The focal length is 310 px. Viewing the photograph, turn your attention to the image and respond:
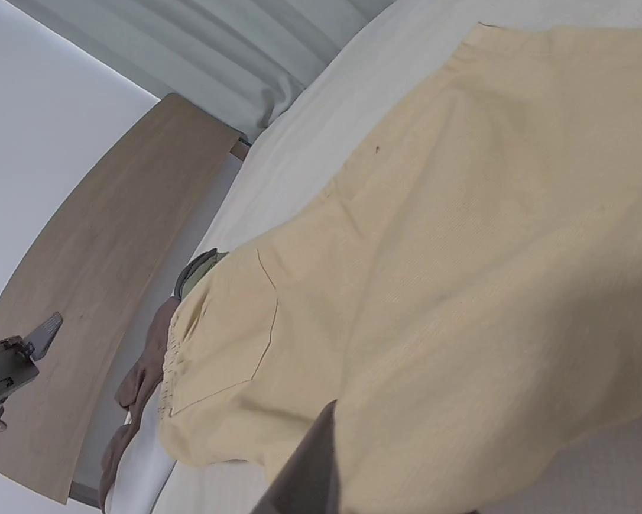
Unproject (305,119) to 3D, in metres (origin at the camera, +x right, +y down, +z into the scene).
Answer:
(-0.039, -0.310, 0.663)

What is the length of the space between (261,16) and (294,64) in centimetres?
22.0

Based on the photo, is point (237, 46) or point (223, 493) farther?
point (237, 46)

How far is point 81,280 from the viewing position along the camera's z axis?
2.686ft

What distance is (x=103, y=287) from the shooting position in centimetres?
85.0

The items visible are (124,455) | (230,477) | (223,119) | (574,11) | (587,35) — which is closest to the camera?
(587,35)

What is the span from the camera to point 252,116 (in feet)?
4.069

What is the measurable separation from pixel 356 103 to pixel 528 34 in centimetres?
29.5

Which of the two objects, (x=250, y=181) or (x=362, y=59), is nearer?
(x=362, y=59)

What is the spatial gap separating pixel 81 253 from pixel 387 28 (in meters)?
1.057

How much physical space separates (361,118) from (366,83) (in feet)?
0.405

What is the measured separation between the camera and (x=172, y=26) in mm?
969

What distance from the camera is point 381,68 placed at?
401mm

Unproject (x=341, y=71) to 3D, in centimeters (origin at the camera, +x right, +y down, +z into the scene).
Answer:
(4.2, -45.1, 67.4)

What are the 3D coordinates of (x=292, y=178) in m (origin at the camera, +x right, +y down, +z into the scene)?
(-0.044, -0.116, 0.455)

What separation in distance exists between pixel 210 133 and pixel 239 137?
133 millimetres

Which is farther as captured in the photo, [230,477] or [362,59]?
[362,59]

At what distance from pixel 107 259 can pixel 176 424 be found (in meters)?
0.881

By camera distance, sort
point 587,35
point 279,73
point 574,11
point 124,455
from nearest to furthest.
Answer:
point 587,35
point 574,11
point 124,455
point 279,73

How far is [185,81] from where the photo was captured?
1.145 meters

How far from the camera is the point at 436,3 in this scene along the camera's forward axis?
0.388m

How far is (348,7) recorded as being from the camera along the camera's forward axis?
0.853m

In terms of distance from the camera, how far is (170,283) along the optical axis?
98.8cm
